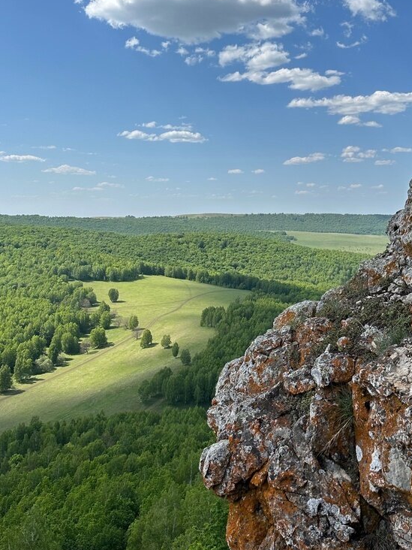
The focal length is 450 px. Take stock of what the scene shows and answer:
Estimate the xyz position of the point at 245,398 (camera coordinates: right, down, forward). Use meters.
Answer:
(1.04, 3.17, 11.39)

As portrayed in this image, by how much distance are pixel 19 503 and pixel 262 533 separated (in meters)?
48.6

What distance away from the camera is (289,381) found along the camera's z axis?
34.5 feet

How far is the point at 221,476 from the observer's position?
10.2 meters

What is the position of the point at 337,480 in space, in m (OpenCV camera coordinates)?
(2.61, 4.08, 8.63)

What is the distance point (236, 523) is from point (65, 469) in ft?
186

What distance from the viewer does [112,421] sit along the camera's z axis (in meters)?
80.1

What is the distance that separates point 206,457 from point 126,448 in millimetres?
61583

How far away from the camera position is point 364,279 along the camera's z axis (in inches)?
524

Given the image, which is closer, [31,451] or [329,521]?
[329,521]

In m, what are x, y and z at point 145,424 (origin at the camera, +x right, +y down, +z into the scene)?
(-10.22, 25.81, 77.73)

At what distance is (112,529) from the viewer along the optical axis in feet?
136

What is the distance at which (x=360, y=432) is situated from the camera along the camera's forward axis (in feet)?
28.4

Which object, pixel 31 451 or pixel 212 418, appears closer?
pixel 212 418

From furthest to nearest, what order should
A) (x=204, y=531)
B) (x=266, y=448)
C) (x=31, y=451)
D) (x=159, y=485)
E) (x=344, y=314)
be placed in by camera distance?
(x=31, y=451), (x=159, y=485), (x=204, y=531), (x=344, y=314), (x=266, y=448)

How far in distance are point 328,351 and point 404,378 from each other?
239 centimetres

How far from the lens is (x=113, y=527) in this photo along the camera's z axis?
4198 centimetres

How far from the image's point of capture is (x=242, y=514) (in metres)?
10.2

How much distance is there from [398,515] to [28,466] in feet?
221

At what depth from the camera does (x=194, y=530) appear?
28.8 metres

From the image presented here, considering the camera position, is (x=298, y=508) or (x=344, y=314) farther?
(x=344, y=314)

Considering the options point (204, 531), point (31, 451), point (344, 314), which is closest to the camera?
point (344, 314)

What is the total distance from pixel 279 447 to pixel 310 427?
0.81m
